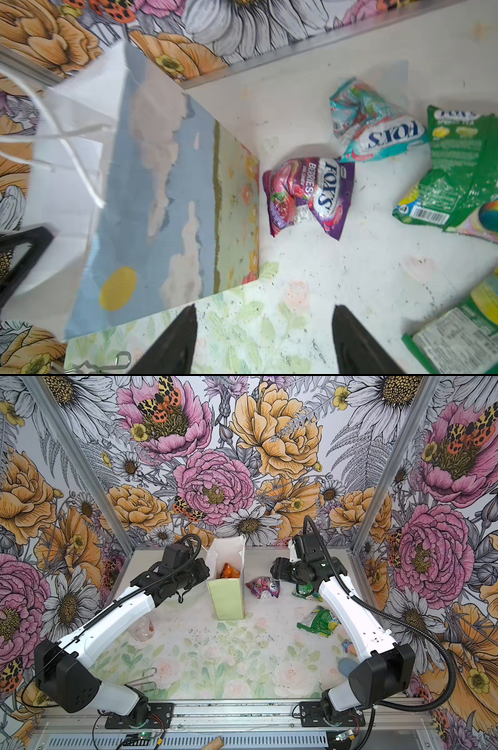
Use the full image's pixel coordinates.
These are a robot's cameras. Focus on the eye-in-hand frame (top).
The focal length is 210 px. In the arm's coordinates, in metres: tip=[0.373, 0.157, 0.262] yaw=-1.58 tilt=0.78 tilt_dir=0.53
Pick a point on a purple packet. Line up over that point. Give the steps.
Purple packet: at (307, 194)
Spot straight below the gripper: (337, 262)
Offset right in the image: about -0.024 m
Offset up in the image: about 0.089 m
Image right, in the arm's axes = (cos(yaw), sin(yaw)) = (cos(-1.58), sin(-1.58)) = (-0.009, -1.000)
Image up, in the arm's axes = (-sin(yaw), cos(yaw)) = (1.000, -0.009)
Move = offset right * image right + offset up * image up = -0.024 * (-0.009, -1.000) + 0.089 * (1.000, -0.009) = (0.089, 0.023) m
New position = tip + move = (0.373, 0.157) + (0.089, 0.023) = (0.462, 0.180) m
Length of the move = sqrt(0.089^2 + 0.023^2) = 0.092 m
Lined up before moving (within 0.02 m)? 0.092 >= 0.02, so no
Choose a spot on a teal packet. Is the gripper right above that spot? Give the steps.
Teal packet: at (375, 135)
Spot straight below the gripper: (337, 262)
Offset right in the image: about 0.064 m
Offset up in the image: about 0.150 m
Image right, in the arm's axes = (cos(yaw), sin(yaw)) = (cos(-1.58), sin(-1.58)) = (-0.009, -1.000)
Image up, in the arm's axes = (-sin(yaw), cos(yaw)) = (1.000, -0.009)
Move = offset right * image right + offset up * image up = 0.064 * (-0.009, -1.000) + 0.150 * (1.000, -0.009) = (0.149, -0.065) m
New position = tip + move = (0.373, 0.157) + (0.149, -0.065) = (0.522, 0.092) m
Length of the move = sqrt(0.149^2 + (-0.065)^2) = 0.163 m
Lined up (within 0.02 m)? 0.163 >= 0.02, so no
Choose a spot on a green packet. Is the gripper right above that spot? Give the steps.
Green packet: at (476, 180)
Spot straight below the gripper: (337, 262)
Offset right in the image: about 0.154 m
Offset up in the image: about 0.089 m
Image right, in the arm's axes = (cos(yaw), sin(yaw)) = (cos(-1.58), sin(-1.58)) = (-0.009, -1.000)
Image up, in the arm's axes = (-sin(yaw), cos(yaw)) = (1.000, -0.009)
Move = offset right * image right + offset up * image up = 0.154 * (-0.009, -1.000) + 0.089 * (1.000, -0.009) = (0.088, -0.155) m
New position = tip + move = (0.373, 0.157) + (0.088, -0.155) = (0.461, 0.002) m
Length of the move = sqrt(0.088^2 + (-0.155)^2) = 0.178 m
Lined up (within 0.02 m)? 0.178 >= 0.02, so no
